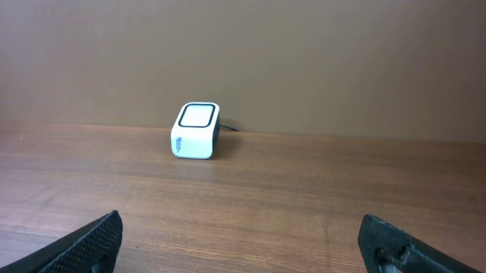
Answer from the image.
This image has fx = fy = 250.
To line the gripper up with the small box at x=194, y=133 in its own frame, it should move 9.8 centimeters to the left and 13.7 centimeters down.
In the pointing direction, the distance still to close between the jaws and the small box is 39.2 centimeters.
